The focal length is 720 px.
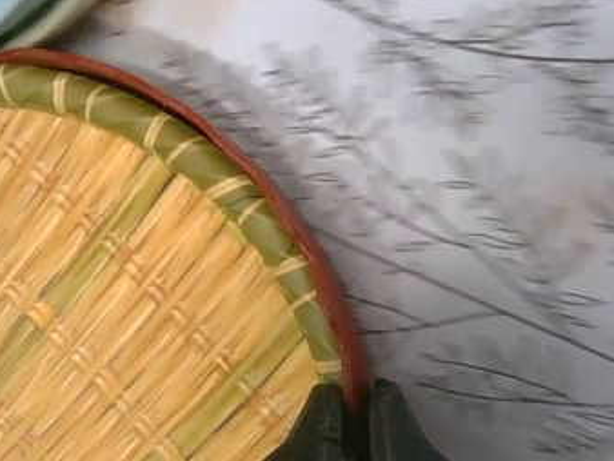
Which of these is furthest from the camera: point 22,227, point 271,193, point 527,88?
point 22,227

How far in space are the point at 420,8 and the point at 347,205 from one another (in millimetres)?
41

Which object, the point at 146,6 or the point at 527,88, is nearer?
the point at 527,88

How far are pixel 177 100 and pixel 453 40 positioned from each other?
0.195ft

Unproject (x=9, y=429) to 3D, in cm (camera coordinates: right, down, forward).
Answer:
(-7.3, 4.9, 17.6)

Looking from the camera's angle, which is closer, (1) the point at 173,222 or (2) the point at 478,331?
(2) the point at 478,331

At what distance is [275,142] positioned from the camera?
0.156 meters

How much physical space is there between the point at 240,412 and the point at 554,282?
7.3 cm

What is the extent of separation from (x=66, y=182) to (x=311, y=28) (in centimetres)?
6.6

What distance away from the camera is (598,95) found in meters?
0.122

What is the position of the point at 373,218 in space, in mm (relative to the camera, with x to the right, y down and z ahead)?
(14, -2, 147)

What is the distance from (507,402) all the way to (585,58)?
66 mm

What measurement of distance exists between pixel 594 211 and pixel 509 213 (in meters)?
0.016

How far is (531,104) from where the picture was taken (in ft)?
0.419

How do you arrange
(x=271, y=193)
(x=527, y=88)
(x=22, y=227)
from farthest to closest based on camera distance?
(x=22, y=227) > (x=271, y=193) > (x=527, y=88)

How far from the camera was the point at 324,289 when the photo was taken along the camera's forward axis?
0.468 ft

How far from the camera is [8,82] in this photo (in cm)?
16.4

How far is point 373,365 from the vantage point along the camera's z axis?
0.152 meters

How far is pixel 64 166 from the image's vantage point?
0.167 meters

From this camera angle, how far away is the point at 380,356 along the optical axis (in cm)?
15.1

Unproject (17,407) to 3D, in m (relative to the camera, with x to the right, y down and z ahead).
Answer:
(-0.070, 0.043, 0.175)

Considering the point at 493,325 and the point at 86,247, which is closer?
the point at 493,325

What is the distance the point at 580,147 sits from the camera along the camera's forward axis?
12.4cm
